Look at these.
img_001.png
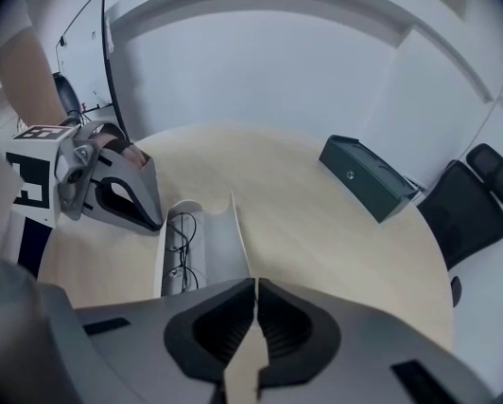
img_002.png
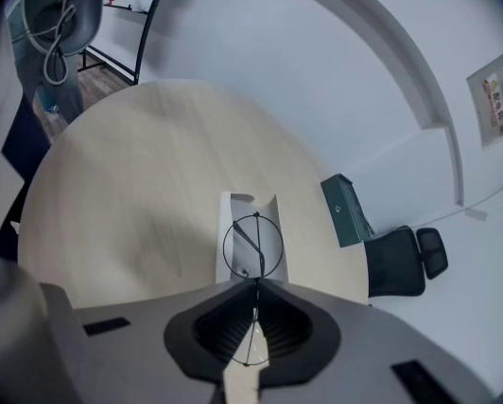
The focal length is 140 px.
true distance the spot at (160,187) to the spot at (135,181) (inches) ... 1.5
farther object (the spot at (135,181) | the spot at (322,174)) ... spot at (322,174)
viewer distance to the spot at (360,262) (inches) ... 18.1
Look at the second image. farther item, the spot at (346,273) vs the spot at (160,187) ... spot at (346,273)
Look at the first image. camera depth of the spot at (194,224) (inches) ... 8.1
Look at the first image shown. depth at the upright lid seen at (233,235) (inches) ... 7.8
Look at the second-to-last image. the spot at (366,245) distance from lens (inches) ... 8.1
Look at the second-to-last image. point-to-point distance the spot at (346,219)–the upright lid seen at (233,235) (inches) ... 8.5
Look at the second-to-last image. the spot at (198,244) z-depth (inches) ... 7.3
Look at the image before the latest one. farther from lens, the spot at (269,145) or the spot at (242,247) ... spot at (269,145)
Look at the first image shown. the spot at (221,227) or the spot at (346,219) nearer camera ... spot at (221,227)
